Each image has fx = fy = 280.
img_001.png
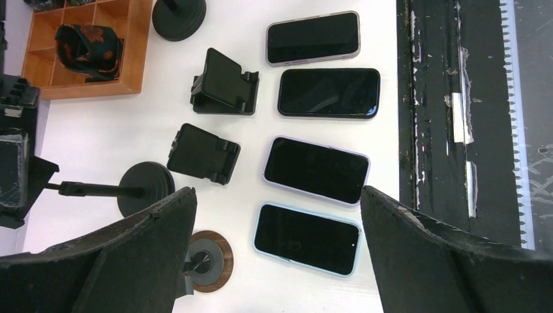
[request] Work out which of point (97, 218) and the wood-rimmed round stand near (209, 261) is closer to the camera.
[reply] the wood-rimmed round stand near (209, 261)
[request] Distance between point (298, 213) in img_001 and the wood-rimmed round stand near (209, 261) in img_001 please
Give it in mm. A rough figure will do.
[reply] approx. 159 millimetres
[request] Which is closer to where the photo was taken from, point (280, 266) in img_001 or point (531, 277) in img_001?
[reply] point (531, 277) in img_001
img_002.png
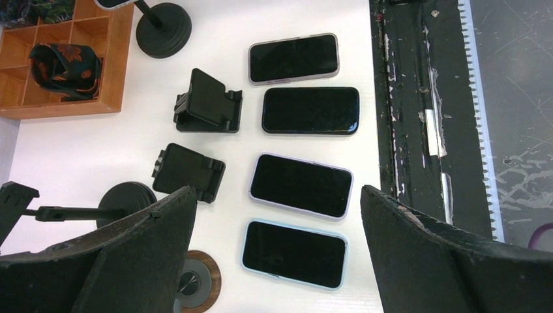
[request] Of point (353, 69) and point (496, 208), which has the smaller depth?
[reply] point (496, 208)
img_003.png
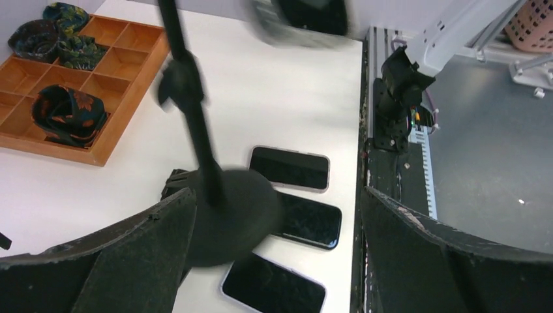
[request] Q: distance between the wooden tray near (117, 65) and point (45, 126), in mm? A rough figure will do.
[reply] approx. 234 millimetres
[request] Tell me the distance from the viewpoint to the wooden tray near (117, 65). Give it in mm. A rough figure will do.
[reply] approx. 620 millimetres
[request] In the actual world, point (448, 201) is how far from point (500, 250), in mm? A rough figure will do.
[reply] approx. 521 millimetres
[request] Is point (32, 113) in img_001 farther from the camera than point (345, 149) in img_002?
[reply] nope
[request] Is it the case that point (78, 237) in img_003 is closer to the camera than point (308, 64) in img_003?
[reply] yep
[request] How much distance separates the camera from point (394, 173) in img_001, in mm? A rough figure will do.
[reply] approx. 390 millimetres
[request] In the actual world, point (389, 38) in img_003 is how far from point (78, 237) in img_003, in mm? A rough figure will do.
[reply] approx. 821 millimetres
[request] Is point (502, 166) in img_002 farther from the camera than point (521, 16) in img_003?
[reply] nope
